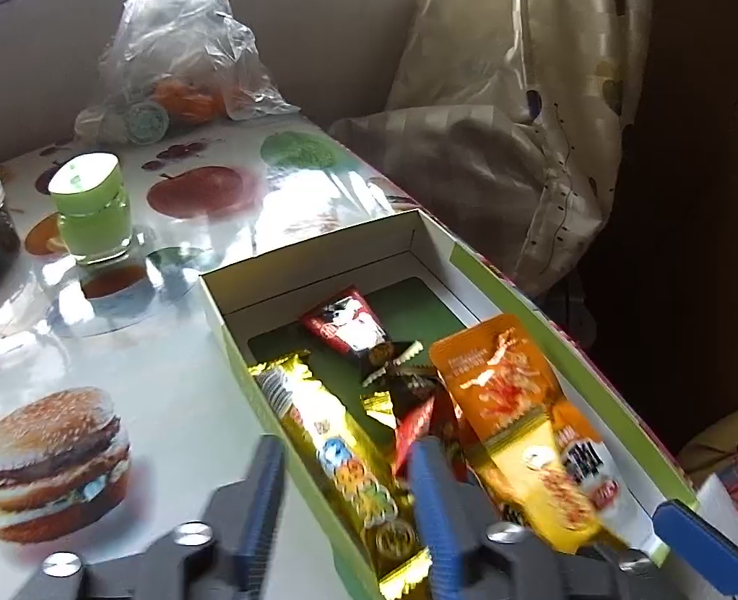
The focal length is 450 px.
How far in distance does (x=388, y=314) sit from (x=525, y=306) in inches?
3.13

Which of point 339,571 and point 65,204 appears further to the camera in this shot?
point 65,204

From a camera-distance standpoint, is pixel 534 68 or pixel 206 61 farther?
pixel 534 68

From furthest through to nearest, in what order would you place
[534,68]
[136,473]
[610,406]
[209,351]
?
[534,68], [209,351], [610,406], [136,473]

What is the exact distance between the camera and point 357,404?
21.4 cm

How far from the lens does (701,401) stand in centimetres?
70.7

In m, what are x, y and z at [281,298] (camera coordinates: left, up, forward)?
(0.051, 0.001, 0.258)

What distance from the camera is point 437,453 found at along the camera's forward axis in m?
0.11

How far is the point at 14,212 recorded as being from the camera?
0.31 metres

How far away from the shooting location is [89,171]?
0.801 ft

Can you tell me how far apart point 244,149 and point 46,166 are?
225 mm

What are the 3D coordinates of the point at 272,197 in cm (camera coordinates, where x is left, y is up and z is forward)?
(7.6, 8.2, 34.3)

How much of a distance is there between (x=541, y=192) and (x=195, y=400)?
551 millimetres

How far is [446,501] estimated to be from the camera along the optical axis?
0.09 meters

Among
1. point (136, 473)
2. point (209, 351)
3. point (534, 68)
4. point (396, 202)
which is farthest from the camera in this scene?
point (534, 68)

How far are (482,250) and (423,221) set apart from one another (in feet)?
1.12

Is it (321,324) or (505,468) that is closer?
(505,468)

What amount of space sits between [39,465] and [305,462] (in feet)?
0.46

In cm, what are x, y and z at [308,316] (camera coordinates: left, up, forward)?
(3.3, -0.9, 24.4)

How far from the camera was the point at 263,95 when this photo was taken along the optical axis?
0.40 m

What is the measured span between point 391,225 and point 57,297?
22.7cm

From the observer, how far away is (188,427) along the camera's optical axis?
19.7 centimetres

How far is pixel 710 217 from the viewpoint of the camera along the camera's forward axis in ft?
2.12
